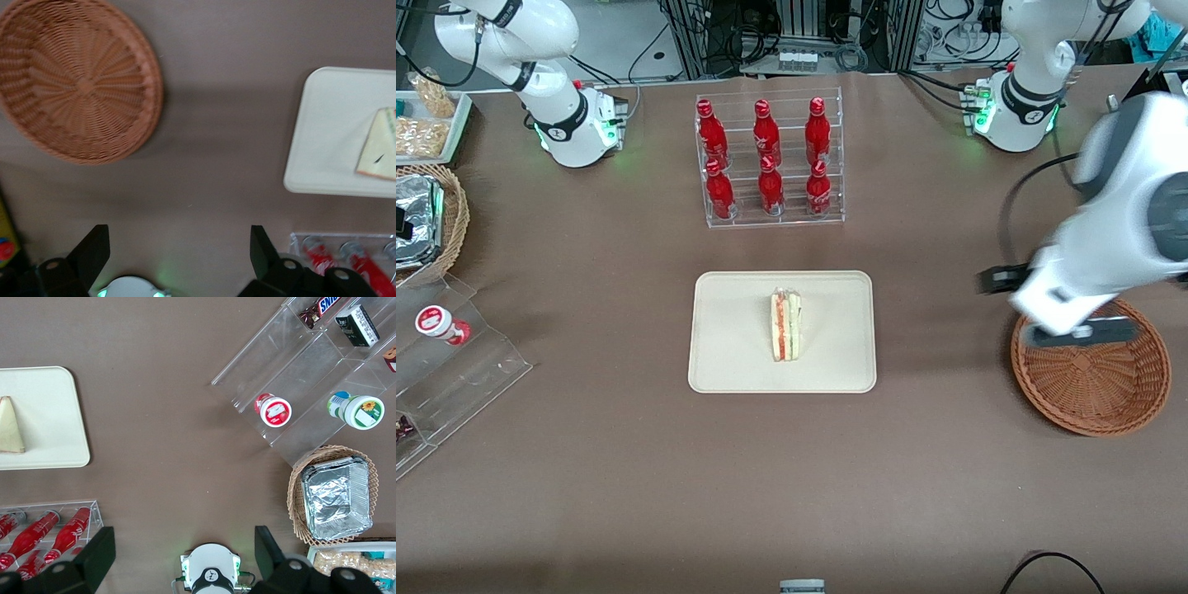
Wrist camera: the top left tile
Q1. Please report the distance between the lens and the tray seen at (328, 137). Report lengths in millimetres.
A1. The depth is 488 millimetres.

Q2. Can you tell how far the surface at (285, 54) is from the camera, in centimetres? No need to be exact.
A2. Approximately 43 centimetres.

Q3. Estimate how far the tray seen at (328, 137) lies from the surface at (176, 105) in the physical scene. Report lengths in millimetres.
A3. roughly 315 millimetres

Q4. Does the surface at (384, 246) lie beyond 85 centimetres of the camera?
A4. no

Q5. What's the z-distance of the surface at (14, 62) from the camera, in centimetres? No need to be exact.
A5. Somewhere near 42 centimetres.

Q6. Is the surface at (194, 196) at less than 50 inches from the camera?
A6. yes

